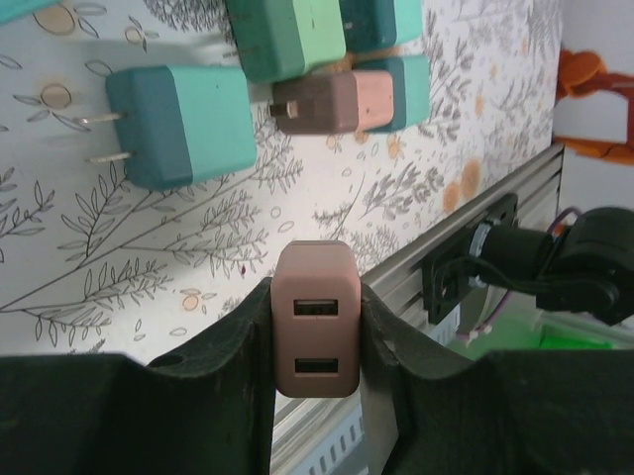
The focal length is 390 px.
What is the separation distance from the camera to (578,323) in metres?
0.58

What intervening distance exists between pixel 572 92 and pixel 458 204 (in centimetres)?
35.5

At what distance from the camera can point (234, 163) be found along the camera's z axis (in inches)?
5.98

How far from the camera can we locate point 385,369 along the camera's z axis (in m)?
0.08

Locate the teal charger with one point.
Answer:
(183, 123)

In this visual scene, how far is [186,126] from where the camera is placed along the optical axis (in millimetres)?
134

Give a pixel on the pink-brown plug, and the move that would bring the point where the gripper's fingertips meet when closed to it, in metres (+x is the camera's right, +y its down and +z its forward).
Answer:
(315,341), offset (-0.001, 0.011, -0.038)

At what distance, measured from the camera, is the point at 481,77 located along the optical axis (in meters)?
0.35

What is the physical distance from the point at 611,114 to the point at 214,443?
66.6cm

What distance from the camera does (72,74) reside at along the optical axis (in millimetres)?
131

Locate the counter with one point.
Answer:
(120, 257)

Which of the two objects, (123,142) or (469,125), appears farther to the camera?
(469,125)

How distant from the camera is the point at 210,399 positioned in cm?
6.0

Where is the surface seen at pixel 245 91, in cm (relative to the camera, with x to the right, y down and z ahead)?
(-2.6, -5.7, 15.0)

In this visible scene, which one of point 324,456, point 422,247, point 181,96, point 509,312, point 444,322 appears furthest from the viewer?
point 509,312

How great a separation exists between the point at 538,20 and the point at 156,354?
495 millimetres

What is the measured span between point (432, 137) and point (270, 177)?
165 millimetres

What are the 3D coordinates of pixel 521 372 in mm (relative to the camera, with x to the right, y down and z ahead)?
(19, 12, 36)

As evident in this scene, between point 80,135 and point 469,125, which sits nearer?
point 80,135

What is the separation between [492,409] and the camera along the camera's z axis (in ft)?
0.14
